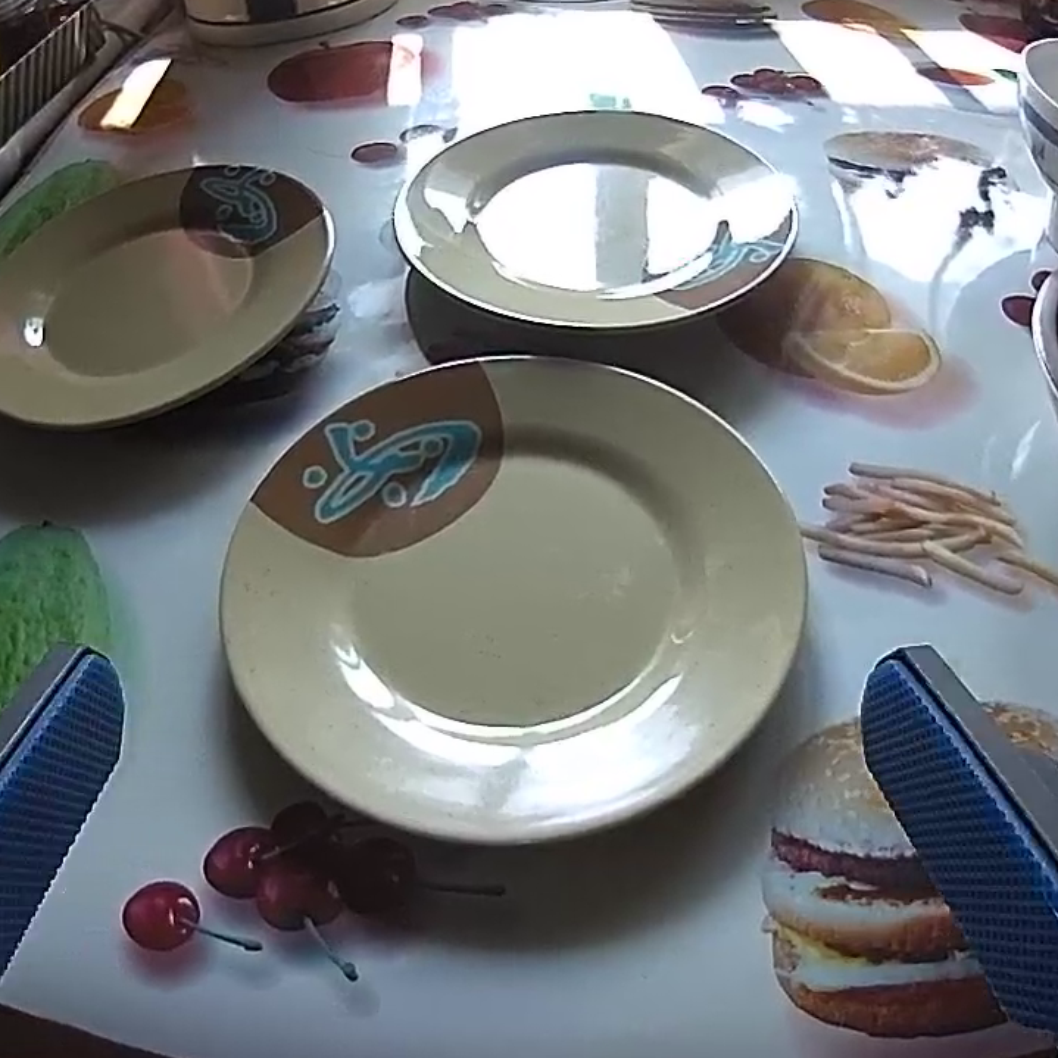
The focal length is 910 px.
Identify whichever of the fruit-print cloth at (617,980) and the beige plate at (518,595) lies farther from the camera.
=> The beige plate is further.
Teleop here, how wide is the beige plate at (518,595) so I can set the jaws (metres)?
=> I'd say 0.147 metres.
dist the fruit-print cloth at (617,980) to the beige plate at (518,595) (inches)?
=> About 4.0 inches apart.
